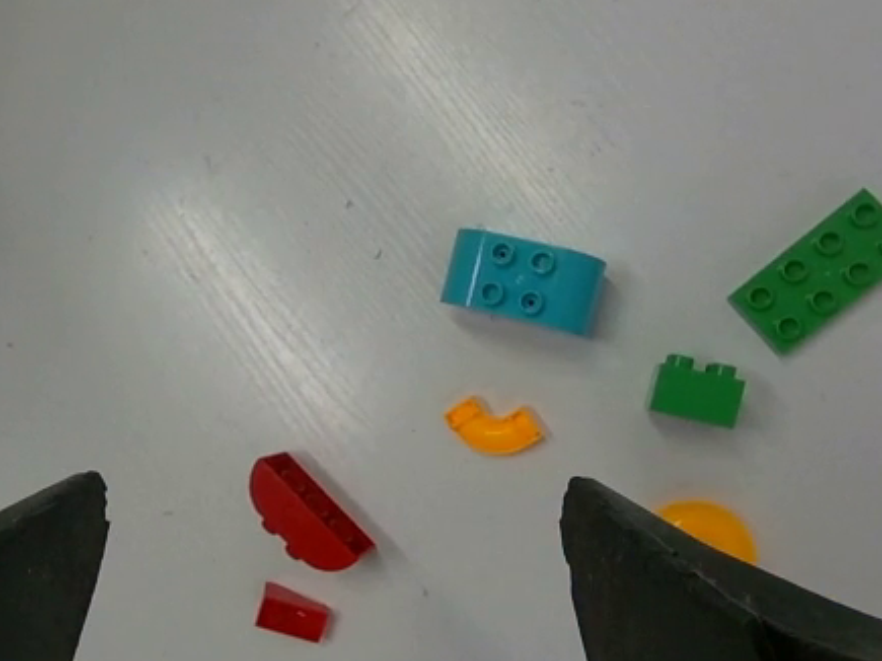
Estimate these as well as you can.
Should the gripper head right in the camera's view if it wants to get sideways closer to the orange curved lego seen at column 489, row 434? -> yes
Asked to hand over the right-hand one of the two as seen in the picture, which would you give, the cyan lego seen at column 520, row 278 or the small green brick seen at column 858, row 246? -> the small green brick
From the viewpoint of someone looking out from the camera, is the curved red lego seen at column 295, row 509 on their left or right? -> left
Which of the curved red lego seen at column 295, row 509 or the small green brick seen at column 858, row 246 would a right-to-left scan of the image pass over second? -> the curved red lego
